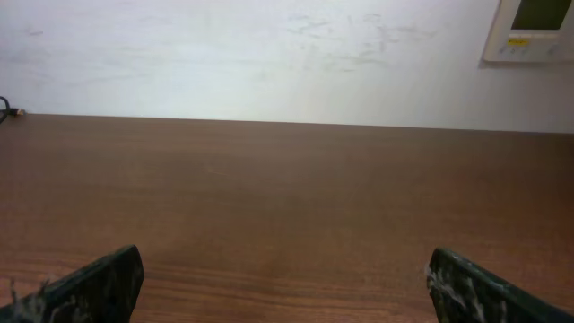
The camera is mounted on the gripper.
The distance between the camera and the white wall panel @ (534, 31) comes out to 19.6 inches.
The depth at point (450, 202) is 15.6 inches.
A straight line from the white wall panel @ (534, 31) to point (478, 166) would be 10.1 inches long.
The depth of point (147, 114) is 25.3 inches.
When point (478, 166) and point (510, 303) are compared by distance to the camera, the closer is point (510, 303).
Measured from the camera, point (204, 18) is 21.2 inches away.
Measured point to point, point (147, 114) and point (57, 261) are 15.9 inches apart.
From the lens, point (401, 299) is about 10.6 inches away.
